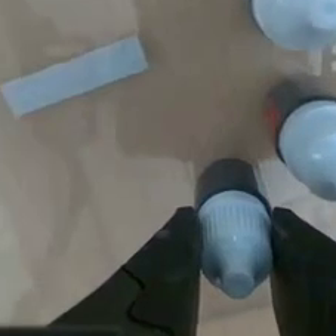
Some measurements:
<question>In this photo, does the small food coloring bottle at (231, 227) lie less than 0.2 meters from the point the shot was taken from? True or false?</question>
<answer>True</answer>
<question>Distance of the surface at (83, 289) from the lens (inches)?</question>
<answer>It's 5.8 inches away.</answer>
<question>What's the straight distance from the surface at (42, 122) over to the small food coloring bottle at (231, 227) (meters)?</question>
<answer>Approximately 0.062 meters.</answer>
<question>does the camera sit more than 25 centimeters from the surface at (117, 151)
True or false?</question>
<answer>False</answer>
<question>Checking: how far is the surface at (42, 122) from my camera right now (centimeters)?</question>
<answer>That's 13.0 centimeters.</answer>
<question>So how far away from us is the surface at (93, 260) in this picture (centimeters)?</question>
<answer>Around 14.4 centimeters.</answer>
